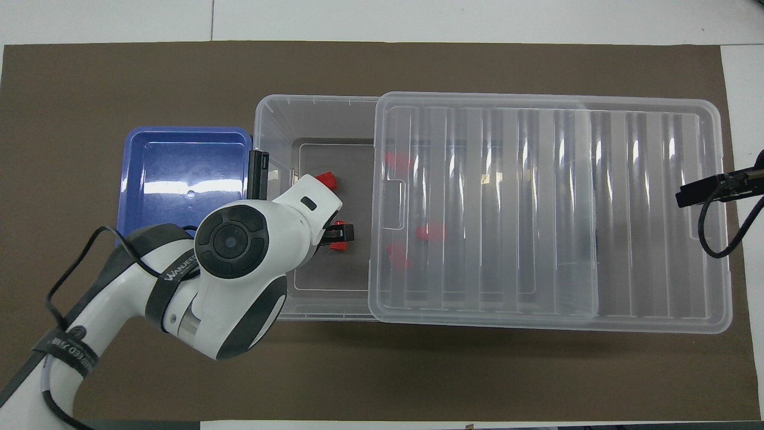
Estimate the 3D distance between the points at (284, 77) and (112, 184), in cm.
42.8
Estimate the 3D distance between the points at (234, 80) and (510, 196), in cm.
62.9
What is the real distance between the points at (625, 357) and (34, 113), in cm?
134.1
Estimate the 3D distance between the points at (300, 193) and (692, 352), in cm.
84.0
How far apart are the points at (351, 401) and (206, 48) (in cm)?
80.8
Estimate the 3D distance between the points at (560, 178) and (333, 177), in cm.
43.7
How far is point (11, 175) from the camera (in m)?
0.88
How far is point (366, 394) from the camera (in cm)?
81.6
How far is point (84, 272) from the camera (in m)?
0.84
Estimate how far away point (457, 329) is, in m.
0.83
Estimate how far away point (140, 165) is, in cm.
86.1
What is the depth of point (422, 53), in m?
0.90
